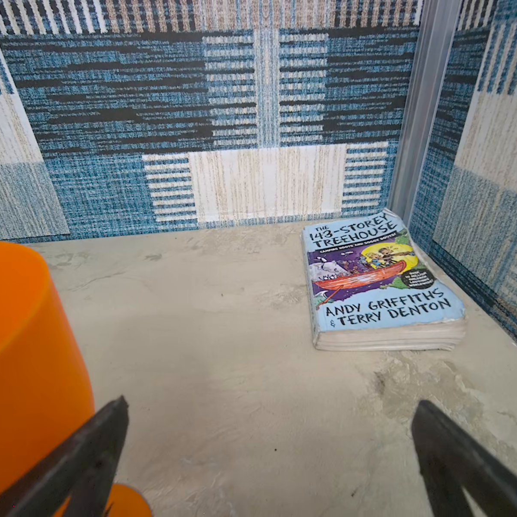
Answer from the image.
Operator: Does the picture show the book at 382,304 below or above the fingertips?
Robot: above
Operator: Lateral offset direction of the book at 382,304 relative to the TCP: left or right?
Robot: right
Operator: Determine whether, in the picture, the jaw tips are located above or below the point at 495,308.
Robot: below
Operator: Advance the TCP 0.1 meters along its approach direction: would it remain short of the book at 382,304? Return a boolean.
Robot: true
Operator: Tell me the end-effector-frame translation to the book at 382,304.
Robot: right by 0.110 meters, then down by 0.077 meters, then forward by 0.165 meters
